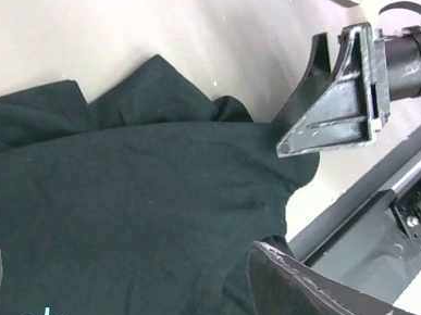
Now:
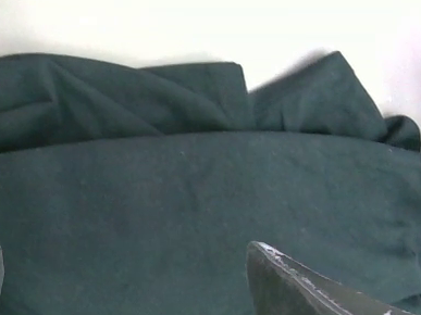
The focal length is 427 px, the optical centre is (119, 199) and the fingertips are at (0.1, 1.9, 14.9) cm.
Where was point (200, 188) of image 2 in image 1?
[50, 185]
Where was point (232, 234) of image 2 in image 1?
[86, 217]
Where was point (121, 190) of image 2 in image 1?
out of view
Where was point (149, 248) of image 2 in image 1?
[14, 243]
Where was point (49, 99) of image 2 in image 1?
out of view
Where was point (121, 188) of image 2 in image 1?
out of view
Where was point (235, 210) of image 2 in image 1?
[85, 197]
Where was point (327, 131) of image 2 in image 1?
[165, 120]
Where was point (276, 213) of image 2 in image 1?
[124, 193]
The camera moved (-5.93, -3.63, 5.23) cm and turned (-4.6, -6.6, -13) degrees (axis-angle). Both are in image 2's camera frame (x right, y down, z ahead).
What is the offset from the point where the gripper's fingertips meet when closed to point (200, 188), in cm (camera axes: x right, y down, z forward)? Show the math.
In image 1: (50, 185)
Lens distortion: small
Without the rotation = (50, 185) rotated by (4.6, 6.6, 13) degrees = (108, 142)
Parallax in x = 108 − 200 = -92 px
Pixels from centre = 108 − 119 = -11 px
Depth = (focal length × move right − pixels from centre × move ahead) / parallax = (427 × (-5.93) − (-11) × 5.23) / (-92) = (-2532.11 − (-57.53)) / (-92) = -2474.58 / (-92) = 26.9 cm
Right of the camera = (x − centre x) × depth / focal length = (200 − 119) × 26.9 / 427 = 5.1 cm
Down from the camera = (y − centre y) × depth / focal length = (188 − 199) × 26.9 / 427 = -0.7 cm
From the fingertips = (right, down, depth) − fingertips = (5.1, -0.7, 26.9) − (0.1, 1.9, 14.9) = (5.0, -2.6, 12.0) cm
If I closed now, would that point be between the fingertips? no
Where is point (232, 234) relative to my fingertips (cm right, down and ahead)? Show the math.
In image 1: (86, 217)
Lens distortion: small
Without the rotation = (86, 217) rotated by (4.6, 6.6, 13) degrees = (136, 181)
Parallax in x = 136 − 232 = -96 px
Pixels from centre = 136 − 119 = 17 px
Depth = (focal length × move right − pixels from centre × move ahead) / parallax = (427 × (-5.93) − 17 × 5.23) / (-96) = (-2532.11 − 88.91) / (-96) = -2621.02 / (-96) = 27.3 cm
Right of the camera = (x − centre x) × depth / focal length = (232 − 119) × 27.3 / 427 = 7.2 cm
Down from the camera = (y − centre y) × depth / focal length = (234 − 199) × 27.3 / 427 = 2.2 cm
From the fingertips = (right, down, depth) − fingertips = (7.2, 2.2, 27.3) − (0.1, 1.9, 14.9) = (7.1, 0.3, 12.4) cm
If I closed now, would that point be between the fingertips? no
